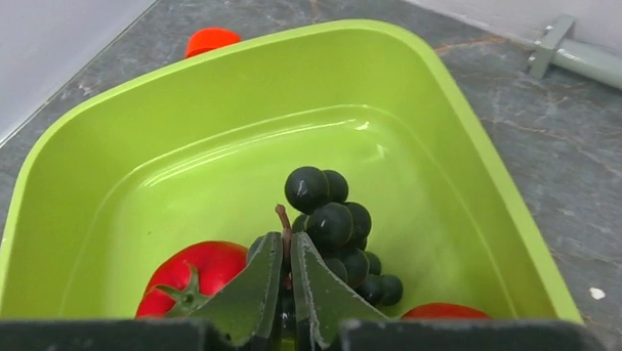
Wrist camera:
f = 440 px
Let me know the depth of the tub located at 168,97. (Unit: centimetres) The depth is 30.7 cm.
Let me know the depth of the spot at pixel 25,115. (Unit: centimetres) The depth is 44.8 cm.
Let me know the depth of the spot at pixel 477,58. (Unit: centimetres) The depth is 35.2 cm.
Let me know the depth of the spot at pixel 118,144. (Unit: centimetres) The depth is 31.8 cm.
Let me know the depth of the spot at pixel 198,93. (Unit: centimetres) The depth is 31.0 cm.
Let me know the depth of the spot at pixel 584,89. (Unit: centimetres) The depth is 32.1 cm.
